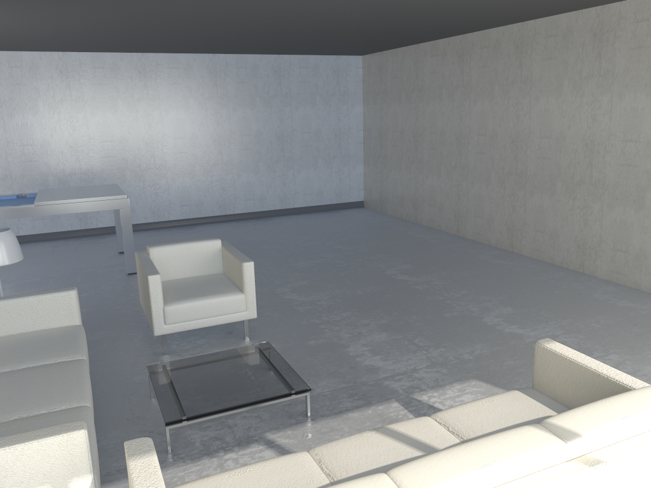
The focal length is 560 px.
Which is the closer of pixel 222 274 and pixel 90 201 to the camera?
pixel 222 274

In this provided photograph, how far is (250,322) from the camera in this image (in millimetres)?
4557

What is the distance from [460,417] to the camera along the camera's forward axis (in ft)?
7.79

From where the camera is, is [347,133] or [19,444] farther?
[347,133]

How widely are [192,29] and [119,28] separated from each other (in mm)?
713

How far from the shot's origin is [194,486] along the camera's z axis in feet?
6.50

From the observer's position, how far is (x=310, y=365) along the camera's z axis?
375cm

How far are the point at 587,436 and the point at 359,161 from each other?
8.06 m

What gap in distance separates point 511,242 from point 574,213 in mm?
982

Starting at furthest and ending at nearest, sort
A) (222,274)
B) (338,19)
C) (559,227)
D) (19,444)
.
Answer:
(559,227) → (338,19) → (222,274) → (19,444)

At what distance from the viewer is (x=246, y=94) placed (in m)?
8.54

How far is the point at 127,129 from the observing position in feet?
26.1

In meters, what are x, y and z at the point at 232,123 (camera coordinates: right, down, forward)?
(-1.40, -1.82, 8.54)

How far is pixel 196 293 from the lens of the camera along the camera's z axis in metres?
4.09

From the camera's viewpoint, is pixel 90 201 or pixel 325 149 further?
pixel 325 149

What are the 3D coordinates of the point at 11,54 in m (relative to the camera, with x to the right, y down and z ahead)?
(-4.02, -2.42, 7.20)

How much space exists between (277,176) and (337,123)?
1.34 meters

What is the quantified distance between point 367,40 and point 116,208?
3.72m

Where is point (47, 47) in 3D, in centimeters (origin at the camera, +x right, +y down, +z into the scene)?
(-341, -241, 691)

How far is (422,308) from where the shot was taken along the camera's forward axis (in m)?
4.76

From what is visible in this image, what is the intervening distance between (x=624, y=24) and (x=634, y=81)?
1.67 feet

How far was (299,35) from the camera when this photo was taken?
653 centimetres

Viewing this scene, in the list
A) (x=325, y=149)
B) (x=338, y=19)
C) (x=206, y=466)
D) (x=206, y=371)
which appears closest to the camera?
(x=206, y=466)
